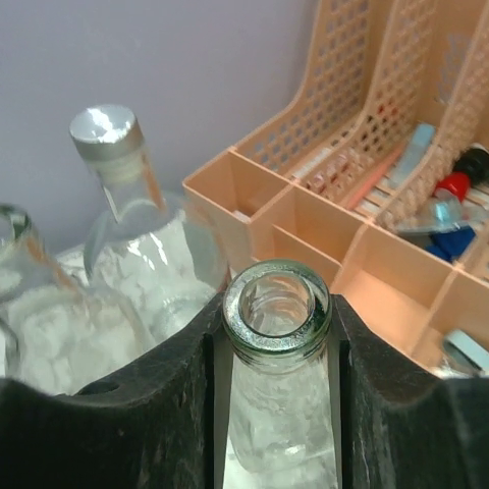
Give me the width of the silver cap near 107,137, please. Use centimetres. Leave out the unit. 3.1
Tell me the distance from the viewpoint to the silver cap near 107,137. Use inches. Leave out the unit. 8.3
